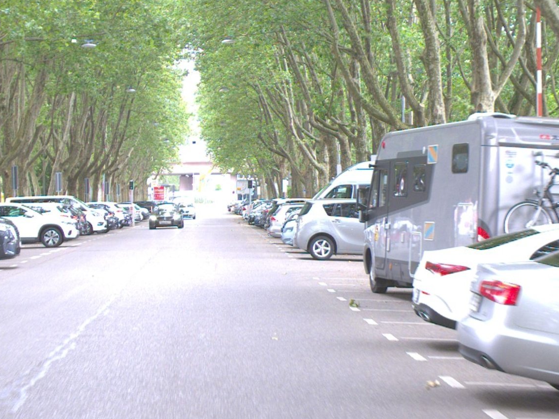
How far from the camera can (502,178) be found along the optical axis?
75.5 ft

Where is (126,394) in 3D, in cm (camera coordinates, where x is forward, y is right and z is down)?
(1358, -123, 148)

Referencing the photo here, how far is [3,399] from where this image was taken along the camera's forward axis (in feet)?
42.6

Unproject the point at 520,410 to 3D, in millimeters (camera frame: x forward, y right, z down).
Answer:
(12786, 1824, 1513)

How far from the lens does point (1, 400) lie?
13.1 metres

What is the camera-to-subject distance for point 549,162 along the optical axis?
2311 centimetres

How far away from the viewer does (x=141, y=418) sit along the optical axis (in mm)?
12044

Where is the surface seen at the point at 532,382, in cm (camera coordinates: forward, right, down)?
(1244, 186, 127)

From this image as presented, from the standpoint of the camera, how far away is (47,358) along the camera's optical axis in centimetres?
1676

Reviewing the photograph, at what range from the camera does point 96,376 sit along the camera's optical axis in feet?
49.2

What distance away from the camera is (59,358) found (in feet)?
54.9

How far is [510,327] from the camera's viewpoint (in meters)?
12.5
